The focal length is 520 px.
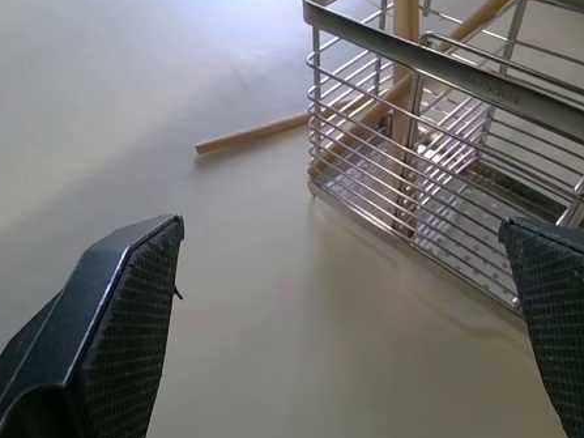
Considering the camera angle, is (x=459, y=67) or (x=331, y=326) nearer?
(x=459, y=67)

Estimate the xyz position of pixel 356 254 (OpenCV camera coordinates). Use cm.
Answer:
(3.8, 2.1, 31.1)

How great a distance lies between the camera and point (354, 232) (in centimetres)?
32.2

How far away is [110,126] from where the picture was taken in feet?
1.299

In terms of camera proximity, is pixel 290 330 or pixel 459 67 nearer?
pixel 459 67

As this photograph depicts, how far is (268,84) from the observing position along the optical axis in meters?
0.423

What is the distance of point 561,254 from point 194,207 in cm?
28.0

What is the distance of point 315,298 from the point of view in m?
0.292

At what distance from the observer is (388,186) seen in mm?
301

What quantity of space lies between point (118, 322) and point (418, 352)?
22.8 centimetres

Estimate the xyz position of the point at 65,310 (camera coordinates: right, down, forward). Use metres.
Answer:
(-0.029, 0.012, 0.064)

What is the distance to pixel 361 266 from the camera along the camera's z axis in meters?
0.305

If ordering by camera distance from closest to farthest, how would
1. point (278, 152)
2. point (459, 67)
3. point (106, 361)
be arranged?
point (106, 361), point (459, 67), point (278, 152)

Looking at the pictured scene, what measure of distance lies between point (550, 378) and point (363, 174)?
10.03 inches

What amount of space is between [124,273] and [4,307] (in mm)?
271

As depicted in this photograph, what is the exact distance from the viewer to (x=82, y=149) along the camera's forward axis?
38.0 cm

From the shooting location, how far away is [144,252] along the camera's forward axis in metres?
0.078

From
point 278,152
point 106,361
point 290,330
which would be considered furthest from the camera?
point 278,152

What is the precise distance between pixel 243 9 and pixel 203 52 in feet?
0.268

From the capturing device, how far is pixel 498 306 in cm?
28.0

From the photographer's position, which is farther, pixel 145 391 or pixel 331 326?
pixel 331 326

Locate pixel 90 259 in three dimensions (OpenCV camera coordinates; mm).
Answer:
(-29, 6, 74)

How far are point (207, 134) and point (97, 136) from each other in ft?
0.285
